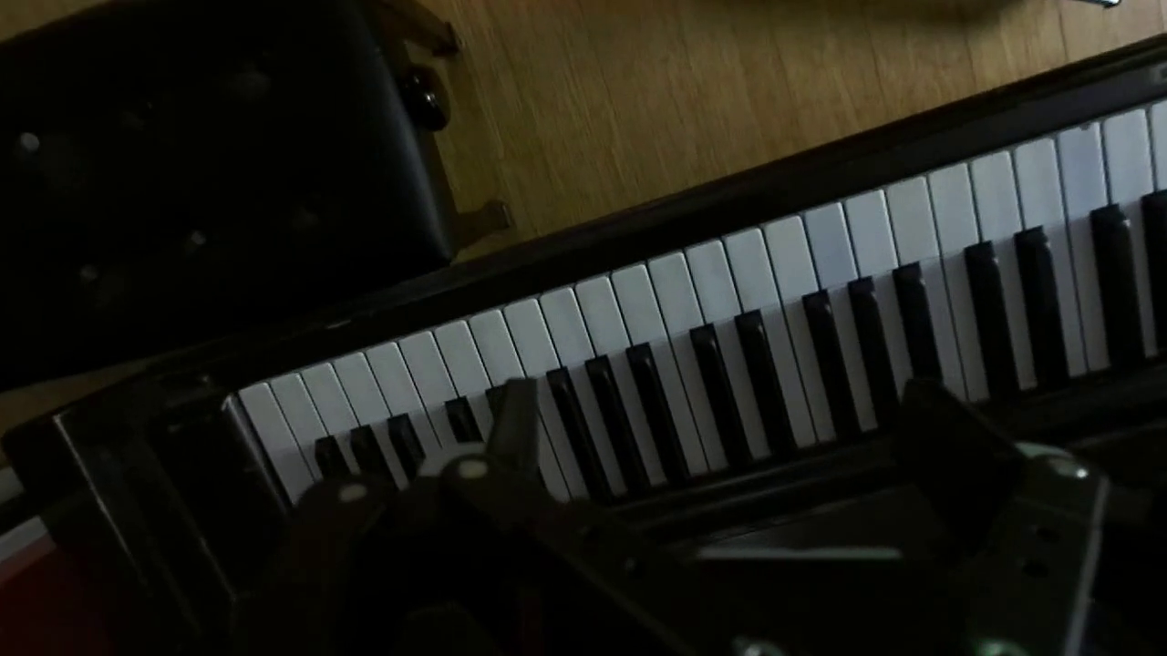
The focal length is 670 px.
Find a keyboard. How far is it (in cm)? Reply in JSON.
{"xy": [937, 251], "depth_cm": 38.8}
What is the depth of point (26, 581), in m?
0.556
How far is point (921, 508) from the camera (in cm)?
38.3
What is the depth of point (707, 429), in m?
0.427
